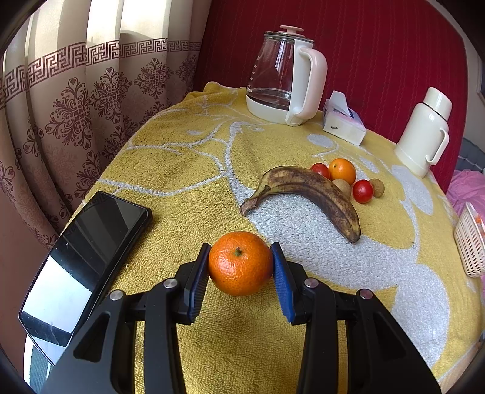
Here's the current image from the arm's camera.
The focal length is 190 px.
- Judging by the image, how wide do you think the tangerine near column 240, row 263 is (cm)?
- I'd estimate 3.8 cm.
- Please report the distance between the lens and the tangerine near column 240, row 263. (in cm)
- About 9.3 cm from the camera.
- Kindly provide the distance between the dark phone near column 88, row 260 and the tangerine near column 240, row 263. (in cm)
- Just about 11.6 cm.
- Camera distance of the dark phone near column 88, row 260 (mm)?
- Approximately 101 mm.
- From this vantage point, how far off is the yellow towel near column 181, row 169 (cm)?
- Its depth is about 20.4 cm.
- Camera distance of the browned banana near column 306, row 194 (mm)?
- It's about 187 mm away.
